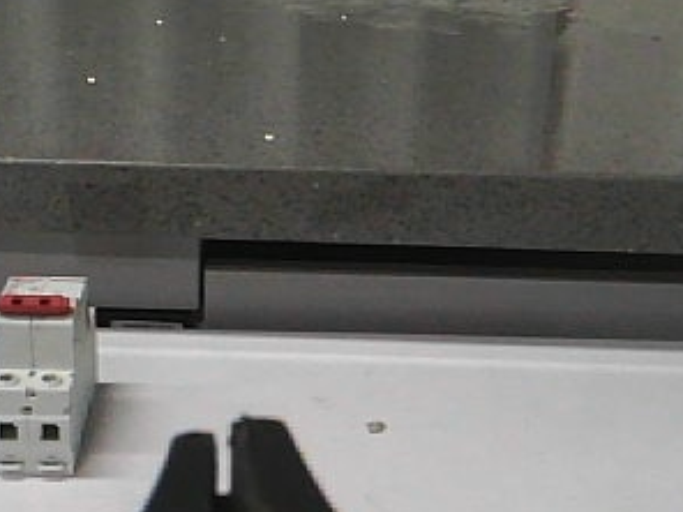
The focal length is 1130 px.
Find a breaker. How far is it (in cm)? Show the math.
Pixel: (44, 335)
Edge pixels: (41, 277), (41, 476)
Apparent size = 476 - 277 = 199 px
Real size ≈ 8.3 cm
Depth = focal length × real size / apparent size = 1130 × 8.3 / 199 = 47.1 cm
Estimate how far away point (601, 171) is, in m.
0.56
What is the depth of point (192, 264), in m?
0.59
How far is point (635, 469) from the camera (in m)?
0.48
